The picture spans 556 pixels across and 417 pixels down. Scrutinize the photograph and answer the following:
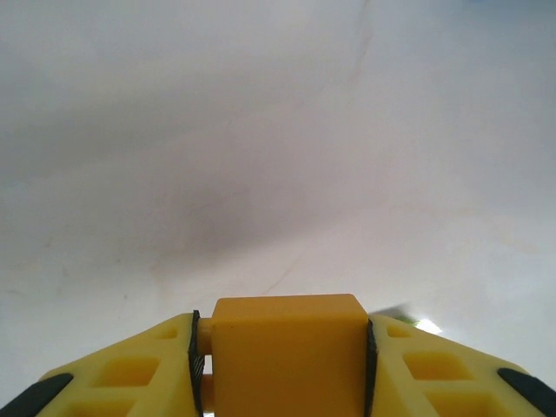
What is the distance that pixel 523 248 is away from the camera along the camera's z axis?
177mm

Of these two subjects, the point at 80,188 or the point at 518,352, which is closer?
the point at 80,188

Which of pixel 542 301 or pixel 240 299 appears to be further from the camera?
pixel 542 301

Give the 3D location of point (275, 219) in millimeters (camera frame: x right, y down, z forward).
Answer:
(-1, 5, 153)

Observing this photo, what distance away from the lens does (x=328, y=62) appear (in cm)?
15.7

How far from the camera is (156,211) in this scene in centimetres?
14.4

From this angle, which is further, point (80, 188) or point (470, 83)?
point (470, 83)

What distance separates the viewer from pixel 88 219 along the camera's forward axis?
0.456ft

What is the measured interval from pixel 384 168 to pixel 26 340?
16.9 cm

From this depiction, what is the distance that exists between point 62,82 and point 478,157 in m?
0.193

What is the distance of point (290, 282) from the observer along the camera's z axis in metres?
0.154

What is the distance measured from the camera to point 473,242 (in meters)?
0.171

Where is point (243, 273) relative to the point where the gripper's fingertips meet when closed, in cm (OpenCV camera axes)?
(-1.7, -0.6, 5.7)

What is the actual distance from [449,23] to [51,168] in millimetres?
195

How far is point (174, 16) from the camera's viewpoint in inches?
5.70

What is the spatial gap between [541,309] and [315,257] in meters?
0.128

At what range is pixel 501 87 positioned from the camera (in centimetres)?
17.4

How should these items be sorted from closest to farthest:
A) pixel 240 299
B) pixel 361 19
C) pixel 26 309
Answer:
pixel 240 299, pixel 26 309, pixel 361 19

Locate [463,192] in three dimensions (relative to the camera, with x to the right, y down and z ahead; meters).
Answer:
(0.093, -0.008, 0.170)

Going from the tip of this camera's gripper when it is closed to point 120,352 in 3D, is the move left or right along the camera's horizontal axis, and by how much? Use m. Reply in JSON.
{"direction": "left", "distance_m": 0.035}

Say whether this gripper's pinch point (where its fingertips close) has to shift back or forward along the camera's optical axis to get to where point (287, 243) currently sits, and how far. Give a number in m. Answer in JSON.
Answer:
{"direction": "forward", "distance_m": 0.060}

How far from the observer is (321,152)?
15.7cm

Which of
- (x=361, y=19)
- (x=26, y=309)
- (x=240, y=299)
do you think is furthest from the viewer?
(x=361, y=19)

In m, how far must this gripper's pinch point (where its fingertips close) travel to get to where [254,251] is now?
0.061

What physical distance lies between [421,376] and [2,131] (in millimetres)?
166

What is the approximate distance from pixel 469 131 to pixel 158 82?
15.0 cm

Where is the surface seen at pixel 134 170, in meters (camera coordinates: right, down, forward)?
(-0.060, -0.016, 0.142)
